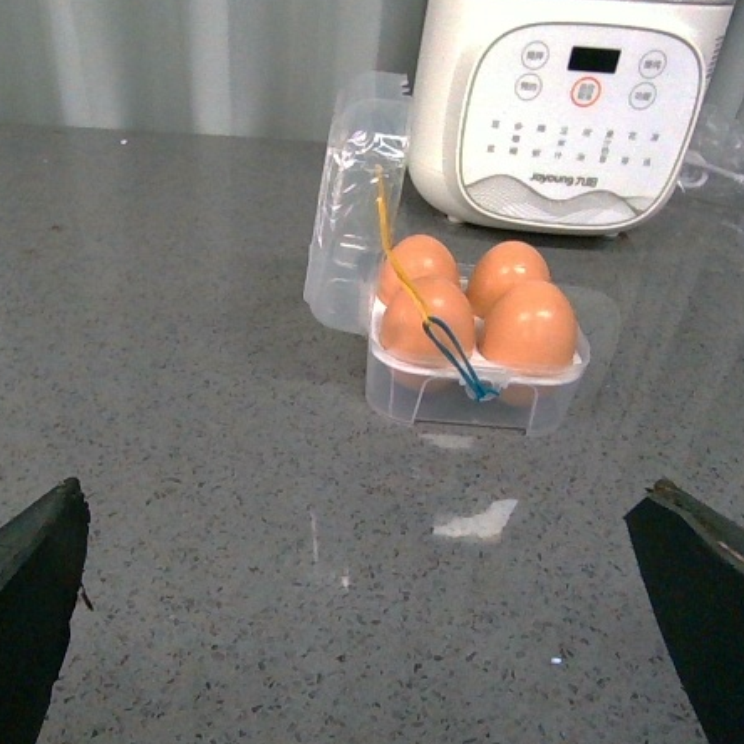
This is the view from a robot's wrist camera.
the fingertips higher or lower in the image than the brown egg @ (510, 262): lower
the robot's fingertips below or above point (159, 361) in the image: below
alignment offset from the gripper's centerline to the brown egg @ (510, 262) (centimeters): 10 right and 5 down
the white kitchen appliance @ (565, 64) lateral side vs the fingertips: right
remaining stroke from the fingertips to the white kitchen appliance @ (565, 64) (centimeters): 39
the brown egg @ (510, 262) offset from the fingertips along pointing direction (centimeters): 24
